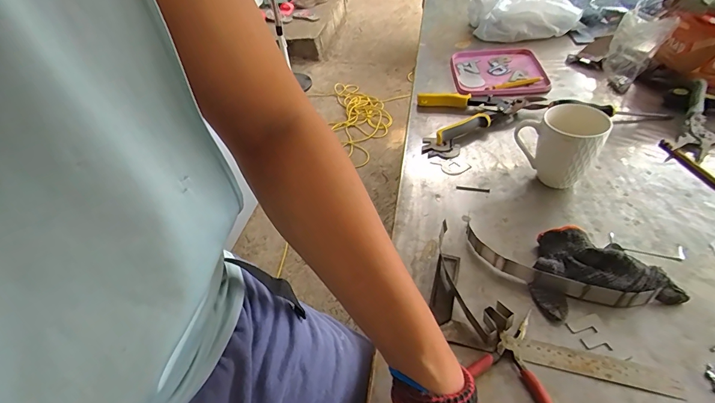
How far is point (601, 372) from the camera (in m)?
0.385
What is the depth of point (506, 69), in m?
0.836
